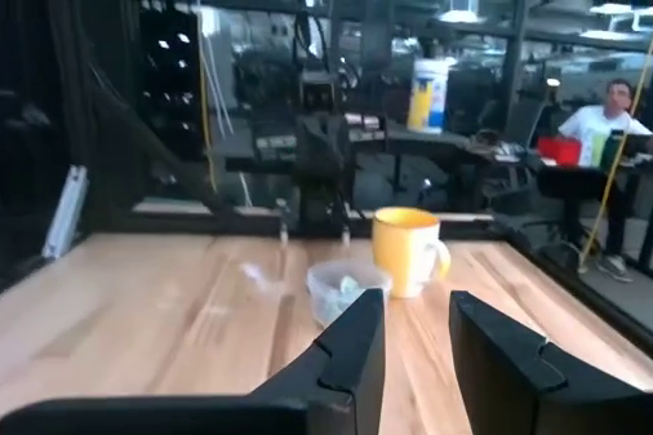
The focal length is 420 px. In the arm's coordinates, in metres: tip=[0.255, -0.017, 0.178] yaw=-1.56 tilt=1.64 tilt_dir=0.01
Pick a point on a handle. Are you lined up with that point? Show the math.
Handle: at (444, 260)
Where the gripper would land if lowered vertically: below the picture
Offset right in the picture ≈ 0.074 m
Offset up in the picture ≈ 0.374 m
Picture right, in the arm's axes = (cos(yaw), sin(yaw)) = (cos(-1.56), sin(-1.56)) = (0.011, -1.000)
Picture up, in the arm's axes = (-sin(yaw), cos(yaw)) = (1.000, 0.011)
Move = offset right * picture right + offset up * picture up = 0.074 * (0.011, -1.000) + 0.374 * (1.000, 0.011) = (0.375, -0.070) m
Target = tip + move = (0.255, -0.017) + (0.375, -0.070) = (0.630, -0.087) m
Distance to move = sqrt(0.375^2 + (-0.070)^2) = 0.381 m
Lined up (within 0.02 m)? 0.381 >= 0.02, so no
